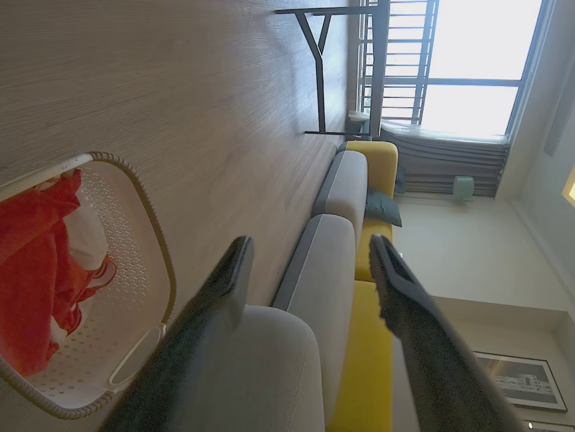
* **the surface at (476, 168) range from camera:** 11.5 ft
* **camera proximity the surface at (513, 198) vs the surface at (153, 286):** the surface at (153, 286)
* **the surface at (163, 158) vs the surface at (137, 56) nearer:** the surface at (137, 56)
* **the surface at (464, 78) depth (from camera):** 10.6 ft
* **the surface at (471, 116) depth from viewpoint:** 11.2 ft
